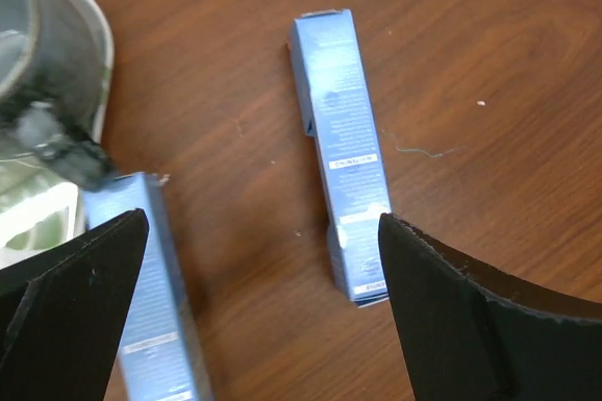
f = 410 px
From the camera's view, to sweep the mug away from the gripper, do you sweep to the left? -> Yes.
Turned upside down, would this picture show the mug on the gripper's left? -> No.
